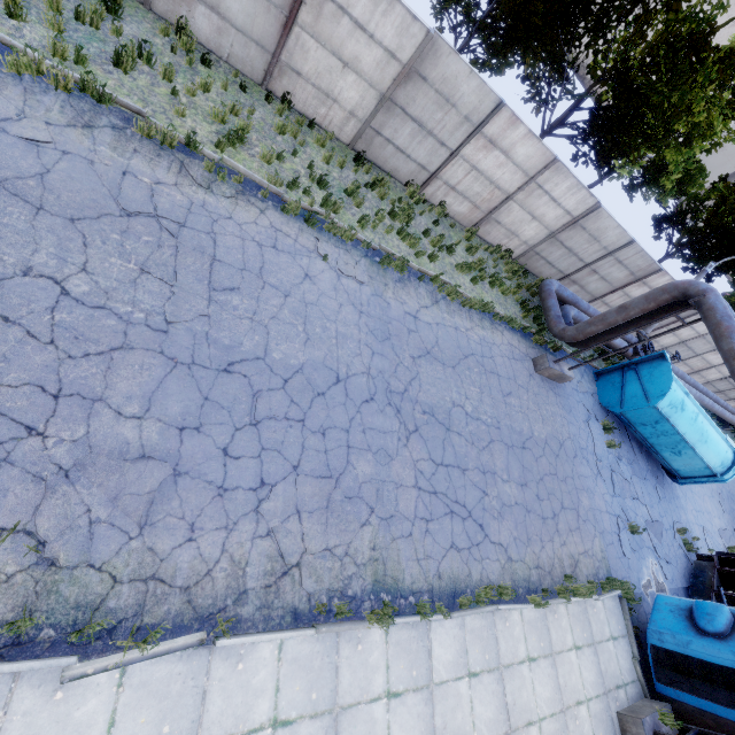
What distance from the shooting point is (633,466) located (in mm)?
15578

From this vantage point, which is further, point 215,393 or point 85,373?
point 215,393

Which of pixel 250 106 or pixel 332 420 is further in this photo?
pixel 250 106

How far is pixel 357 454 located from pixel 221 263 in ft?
15.5

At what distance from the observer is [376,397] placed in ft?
27.7

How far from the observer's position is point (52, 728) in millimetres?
3908

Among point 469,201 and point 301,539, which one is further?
point 469,201

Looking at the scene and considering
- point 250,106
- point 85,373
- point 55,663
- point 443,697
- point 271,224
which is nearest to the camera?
point 55,663

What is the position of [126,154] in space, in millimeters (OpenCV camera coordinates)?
(-4596, -4069, 7020)

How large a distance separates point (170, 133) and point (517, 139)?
999 cm

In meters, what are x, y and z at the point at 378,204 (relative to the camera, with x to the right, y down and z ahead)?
(0.34, -5.12, 11.59)

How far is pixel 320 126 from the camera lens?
1125 cm

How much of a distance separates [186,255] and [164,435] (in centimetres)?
343

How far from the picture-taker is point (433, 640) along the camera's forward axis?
6914mm

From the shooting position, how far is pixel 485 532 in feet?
29.1

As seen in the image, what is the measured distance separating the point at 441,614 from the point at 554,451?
727cm

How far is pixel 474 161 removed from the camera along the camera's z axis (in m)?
12.3

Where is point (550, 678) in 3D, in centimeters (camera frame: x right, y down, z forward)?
(416, 705, 834)

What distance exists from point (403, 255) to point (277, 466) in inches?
301

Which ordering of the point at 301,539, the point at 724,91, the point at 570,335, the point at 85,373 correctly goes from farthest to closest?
the point at 724,91, the point at 570,335, the point at 301,539, the point at 85,373

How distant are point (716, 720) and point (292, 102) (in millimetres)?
19559

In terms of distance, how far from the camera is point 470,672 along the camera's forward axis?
7168mm

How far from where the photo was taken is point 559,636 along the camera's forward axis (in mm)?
9031
